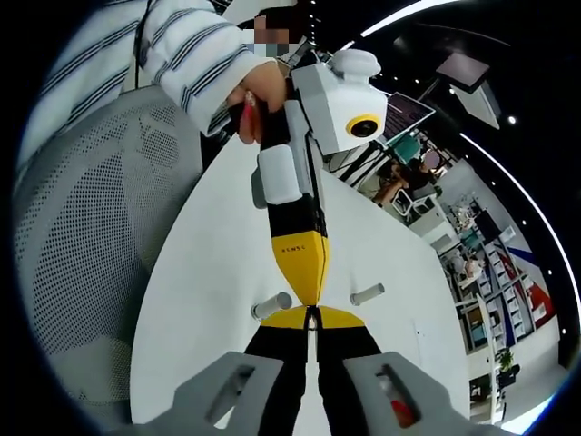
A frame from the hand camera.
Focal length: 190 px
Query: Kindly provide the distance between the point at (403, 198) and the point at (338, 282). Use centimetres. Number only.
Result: 221.9
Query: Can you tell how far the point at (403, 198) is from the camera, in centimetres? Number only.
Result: 216.7
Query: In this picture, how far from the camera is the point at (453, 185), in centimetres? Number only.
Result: 417.0
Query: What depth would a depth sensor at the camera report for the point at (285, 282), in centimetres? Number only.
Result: 27.8
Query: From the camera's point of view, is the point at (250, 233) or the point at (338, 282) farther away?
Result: point at (338, 282)
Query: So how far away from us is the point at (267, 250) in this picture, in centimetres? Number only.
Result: 29.5
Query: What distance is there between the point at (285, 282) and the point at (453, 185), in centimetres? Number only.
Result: 591.5
